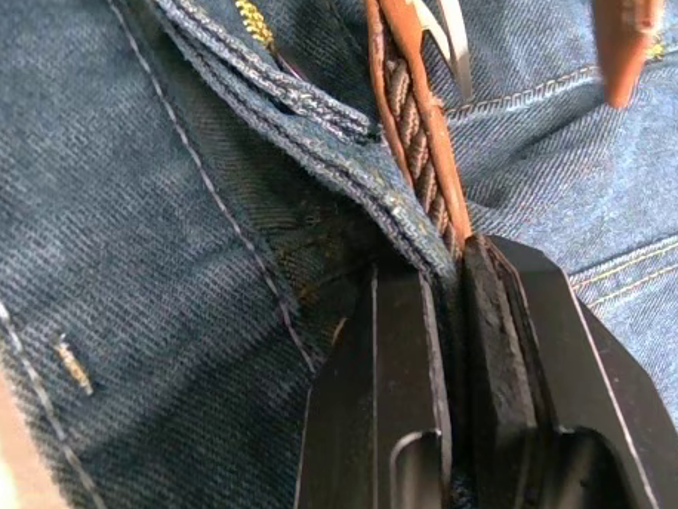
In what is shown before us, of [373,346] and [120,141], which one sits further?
[120,141]

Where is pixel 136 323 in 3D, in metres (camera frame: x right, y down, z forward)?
(-0.029, 0.010, 0.085)

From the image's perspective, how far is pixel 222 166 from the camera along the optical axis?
98mm

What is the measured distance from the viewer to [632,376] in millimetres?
62

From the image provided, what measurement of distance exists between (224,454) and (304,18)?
7.8 cm

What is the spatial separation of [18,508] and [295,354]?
41 mm

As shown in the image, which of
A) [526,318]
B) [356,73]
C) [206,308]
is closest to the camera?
[526,318]

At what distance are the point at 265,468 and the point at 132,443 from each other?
0.061 ft

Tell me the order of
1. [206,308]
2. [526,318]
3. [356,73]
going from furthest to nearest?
[356,73], [206,308], [526,318]

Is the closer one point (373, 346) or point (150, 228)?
point (373, 346)

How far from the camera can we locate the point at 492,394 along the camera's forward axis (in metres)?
0.062

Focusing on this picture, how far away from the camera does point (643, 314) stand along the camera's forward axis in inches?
5.64

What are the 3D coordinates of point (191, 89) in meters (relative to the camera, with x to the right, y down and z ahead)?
(-0.024, -0.027, 0.100)

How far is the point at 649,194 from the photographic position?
0.151 metres

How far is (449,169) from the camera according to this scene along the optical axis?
0.093 metres

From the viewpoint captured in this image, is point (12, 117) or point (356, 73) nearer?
point (12, 117)

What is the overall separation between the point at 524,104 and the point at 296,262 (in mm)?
73

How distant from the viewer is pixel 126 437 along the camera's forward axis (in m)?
0.080

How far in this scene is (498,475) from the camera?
61 mm

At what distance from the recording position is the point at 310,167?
9.2 centimetres

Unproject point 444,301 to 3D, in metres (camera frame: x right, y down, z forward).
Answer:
(0.015, 0.007, 0.083)

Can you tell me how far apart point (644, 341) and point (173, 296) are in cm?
11.8
